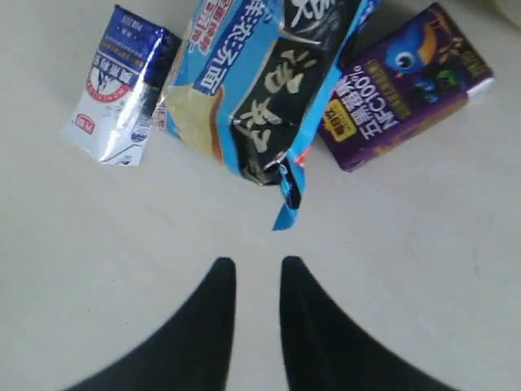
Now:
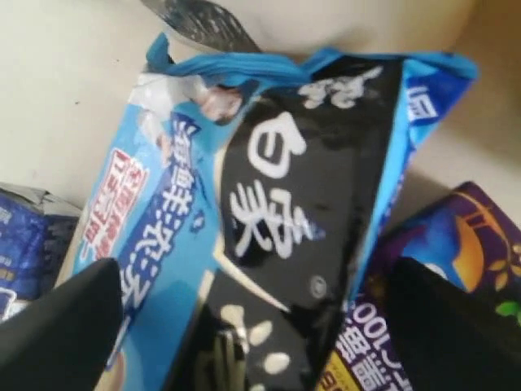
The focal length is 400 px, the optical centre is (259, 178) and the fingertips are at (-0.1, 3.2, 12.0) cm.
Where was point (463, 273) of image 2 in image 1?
[423, 55]
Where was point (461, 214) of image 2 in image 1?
[428, 21]
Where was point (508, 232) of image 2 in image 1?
[453, 30]
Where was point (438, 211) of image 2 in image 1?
[414, 20]
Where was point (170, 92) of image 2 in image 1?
out of view
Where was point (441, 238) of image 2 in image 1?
[414, 37]
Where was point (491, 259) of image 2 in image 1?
[440, 46]
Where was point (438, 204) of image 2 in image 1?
[415, 16]
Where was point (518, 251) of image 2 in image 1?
[456, 40]
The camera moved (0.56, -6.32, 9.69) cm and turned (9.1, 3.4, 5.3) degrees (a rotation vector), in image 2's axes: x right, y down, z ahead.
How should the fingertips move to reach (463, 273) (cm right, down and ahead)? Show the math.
Same point in image 1: (423, 55)
Lens distortion: small
Corrected for the turn = (423, 55) rotated by (-9.1, -3.4, -5.3) degrees = (382, 111)
Parallax in y = 111 - 273 = -162 px
Pixels from centre = 111 - 178 = -67 px
Depth = (focal length * move down - pixels from centre * move ahead) / parallax = (400 * (-6.32) - (-67) * 9.69) / (-162) = (-2528 - (-649.23)) / (-162) = -1878.77 / (-162) = 11.6 cm
Right of the camera = (x - centre x) * depth / focal length = (463 - 259) * 11.6 / 400 = 5.9 cm
Down from the camera = (y - centre y) * depth / focal length = (273 - 178) * 11.6 / 400 = 2.8 cm
From the fingertips = (right, down, depth) - fingertips = (5.9, 2.8, 11.6) - (-0.1, 3.2, 12.0) = (6.0, -0.4, -0.4) cm
Between the fingers? no
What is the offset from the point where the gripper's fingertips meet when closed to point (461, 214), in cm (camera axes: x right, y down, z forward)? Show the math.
Same point in image 1: (428, 21)
Lens distortion: small
Corrected for the turn = (428, 21) rotated by (-9.1, -3.4, -5.3) degrees = (382, 80)
Parallax in y = 80 - 214 = -134 px
Pixels from centre = 80 - 178 = -98 px
Depth = (focal length * move down - pixels from centre * move ahead) / parallax = (400 * (-6.32) - (-98) * 9.69) / (-134) = (-2528 - (-949.62)) / (-134) = -1578.38 / (-134) = 11.8 cm
Right of the camera = (x - centre x) * depth / focal length = (461 - 259) * 11.8 / 400 = 6.0 cm
Down from the camera = (y - centre y) * depth / focal length = (214 - 178) * 11.8 / 400 = 1.1 cm
From the fingertips = (right, down, depth) - fingertips = (6.0, 1.1, 11.8) - (-0.1, 3.2, 12.0) = (6.1, -2.1, -0.2) cm
Between the fingers? no
